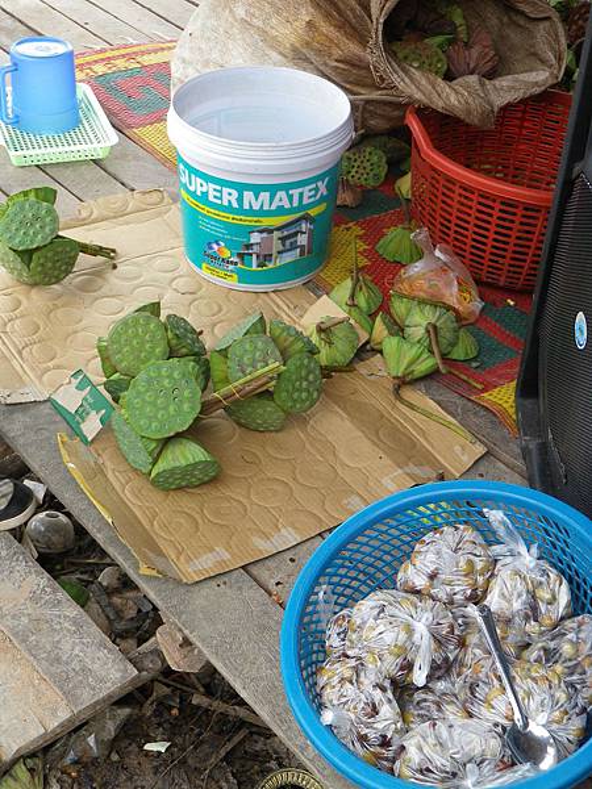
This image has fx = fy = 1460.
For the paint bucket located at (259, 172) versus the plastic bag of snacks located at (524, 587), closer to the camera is the plastic bag of snacks.
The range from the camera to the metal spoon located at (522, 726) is 1.51 metres.
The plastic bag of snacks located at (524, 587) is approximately 0.09 metres in width.
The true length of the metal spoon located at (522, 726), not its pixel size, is 0.18 metres.
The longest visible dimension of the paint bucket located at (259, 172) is 0.32 metres.
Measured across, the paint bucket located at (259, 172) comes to 0.23 metres.
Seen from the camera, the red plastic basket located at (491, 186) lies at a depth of 2.06 metres.
